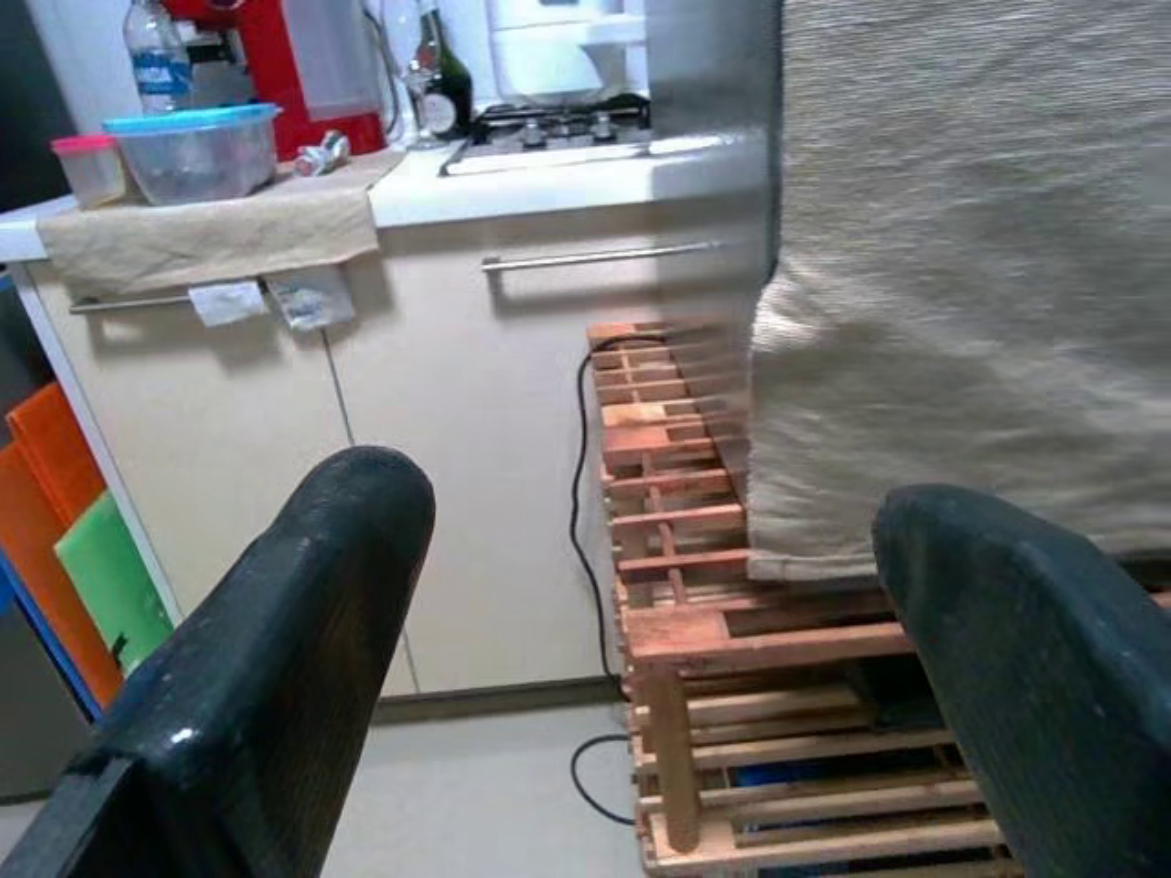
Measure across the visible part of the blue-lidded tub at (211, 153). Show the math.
Actual size ≈ 15.3 cm
Edge pixels: (124, 162), (276, 148)
Size in the image = sqrt((276 - 124)^2 + (162 - 148)^2) = 153 px
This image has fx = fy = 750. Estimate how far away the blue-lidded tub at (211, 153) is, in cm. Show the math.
Depth = focal length * actual size / size in the image = 750 * 15.3 / 153 = 75.0 cm
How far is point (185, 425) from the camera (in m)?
0.860
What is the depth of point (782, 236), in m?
0.312
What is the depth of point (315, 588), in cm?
7.0
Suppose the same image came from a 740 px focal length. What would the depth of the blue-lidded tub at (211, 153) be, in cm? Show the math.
Depth = focal length * actual size / size in the image = 740 * 15.3 / 153 = 74.0 cm
